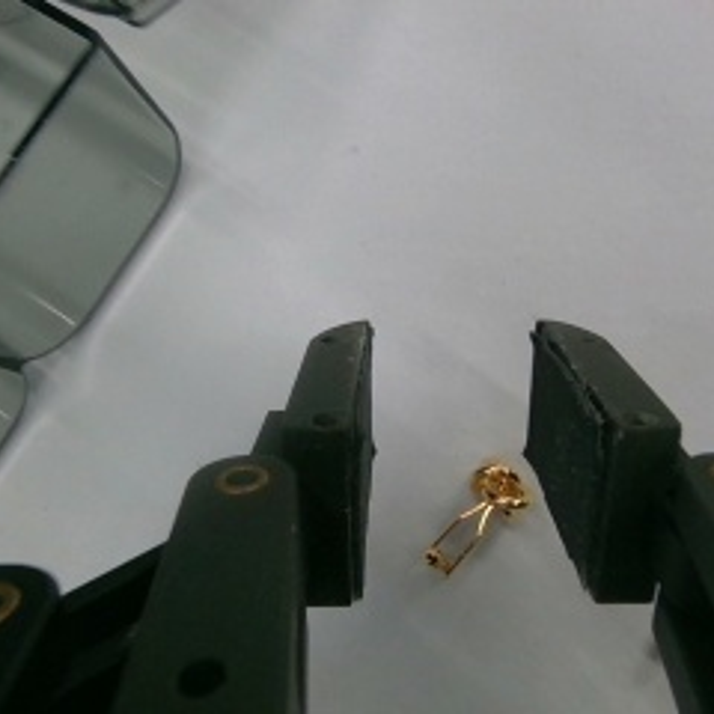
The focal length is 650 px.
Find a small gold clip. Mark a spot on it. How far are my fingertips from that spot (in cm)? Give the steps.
Where the fingertips would meet: at (466, 394), depth ≈ 11.2 cm
Small gold clip: at (498, 486), depth ≈ 13.5 cm
Ahead = object depth - fingertip depth = 13.5 - 11.2 = 2.3 cm
Right of the fingertips ≈ 0.8 cm
Down from the fingertips ≈ 2.1 cm
Distance = √(ahead² + right² + down²) = √(2.3² + 0.8² + 2.1²) = 3.2 cm
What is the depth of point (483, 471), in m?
0.135
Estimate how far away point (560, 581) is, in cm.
13.1
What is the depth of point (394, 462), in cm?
13.8
